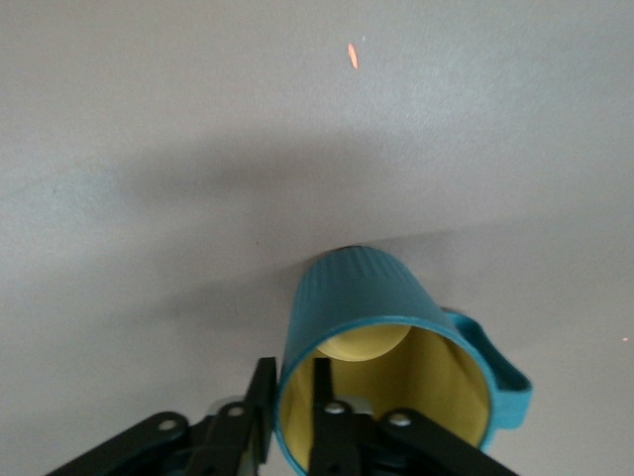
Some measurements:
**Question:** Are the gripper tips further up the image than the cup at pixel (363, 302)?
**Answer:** no

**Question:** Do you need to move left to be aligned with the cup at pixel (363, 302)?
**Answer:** no

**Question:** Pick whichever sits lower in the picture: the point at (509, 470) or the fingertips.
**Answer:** the point at (509, 470)

